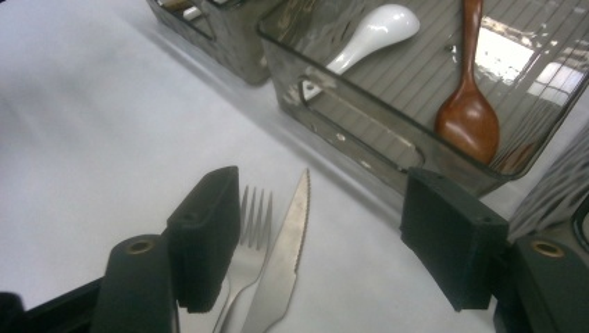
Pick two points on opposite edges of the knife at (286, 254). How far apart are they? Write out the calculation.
True size ≈ 1.8 cm
Opposite edges: (272, 250), (298, 259)
Size in pixels = √((298 − 272)² + (259 − 250)²) = 28 px
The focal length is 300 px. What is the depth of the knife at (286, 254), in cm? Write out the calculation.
Distance = focal length × true size ÷ size in pixels = 300 × 1.8 ÷ 28 = 19.3 cm
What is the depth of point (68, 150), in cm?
24.5
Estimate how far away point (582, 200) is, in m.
0.116
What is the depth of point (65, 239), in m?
0.213
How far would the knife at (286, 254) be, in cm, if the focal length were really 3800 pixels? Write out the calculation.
Distance = focal length × true size ÷ size in pixels = 3800 × 1.8 ÷ 28 = 244.3 cm
